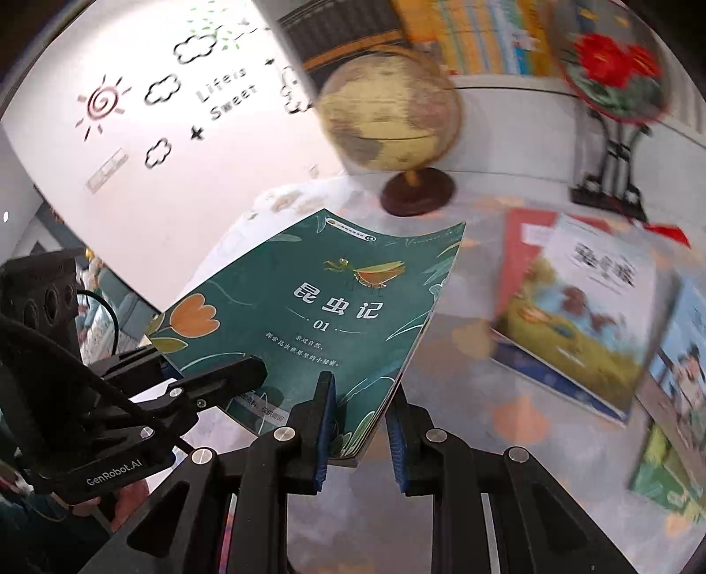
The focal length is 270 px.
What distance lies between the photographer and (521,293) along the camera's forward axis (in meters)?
0.247

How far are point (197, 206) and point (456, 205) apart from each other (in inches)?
55.30

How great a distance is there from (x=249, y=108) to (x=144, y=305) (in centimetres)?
135.1

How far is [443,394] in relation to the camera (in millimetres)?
236

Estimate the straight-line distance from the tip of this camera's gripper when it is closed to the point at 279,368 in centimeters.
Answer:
4.7

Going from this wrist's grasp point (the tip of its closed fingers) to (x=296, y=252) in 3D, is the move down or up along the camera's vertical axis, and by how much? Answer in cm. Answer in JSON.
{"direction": "up", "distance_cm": 8.3}

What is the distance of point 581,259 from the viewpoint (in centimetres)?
23.5

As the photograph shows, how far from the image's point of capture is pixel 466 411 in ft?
0.720

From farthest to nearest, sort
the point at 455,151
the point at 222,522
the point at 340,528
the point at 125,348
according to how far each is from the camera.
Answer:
the point at 125,348 > the point at 455,151 > the point at 340,528 > the point at 222,522

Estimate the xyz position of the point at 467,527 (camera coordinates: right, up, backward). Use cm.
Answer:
(2.4, -4.6, -4.2)

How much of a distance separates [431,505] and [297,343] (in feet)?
0.582

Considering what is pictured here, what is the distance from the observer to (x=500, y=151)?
368mm

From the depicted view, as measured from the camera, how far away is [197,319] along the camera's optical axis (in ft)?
0.514

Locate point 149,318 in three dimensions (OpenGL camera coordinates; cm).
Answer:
(-118.7, -3.1, -123.4)

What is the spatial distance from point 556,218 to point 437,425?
0.314m

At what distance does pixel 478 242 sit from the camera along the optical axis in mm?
323

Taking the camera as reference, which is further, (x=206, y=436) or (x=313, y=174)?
(x=313, y=174)

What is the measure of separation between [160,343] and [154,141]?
149.6cm

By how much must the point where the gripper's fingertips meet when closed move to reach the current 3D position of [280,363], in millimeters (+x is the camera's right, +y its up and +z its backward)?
(-43, 8, -18)

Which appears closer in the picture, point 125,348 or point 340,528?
point 340,528

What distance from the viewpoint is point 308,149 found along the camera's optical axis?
174.3 cm

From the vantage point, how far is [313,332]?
0.160 meters

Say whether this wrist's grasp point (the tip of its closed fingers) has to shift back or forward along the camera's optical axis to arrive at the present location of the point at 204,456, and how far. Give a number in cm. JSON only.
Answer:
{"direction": "back", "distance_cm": 6.7}

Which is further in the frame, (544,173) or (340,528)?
(544,173)

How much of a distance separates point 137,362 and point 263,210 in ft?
2.053

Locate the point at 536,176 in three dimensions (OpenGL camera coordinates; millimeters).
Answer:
(324, 245, -365)

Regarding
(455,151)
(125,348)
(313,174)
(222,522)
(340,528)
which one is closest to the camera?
(222,522)
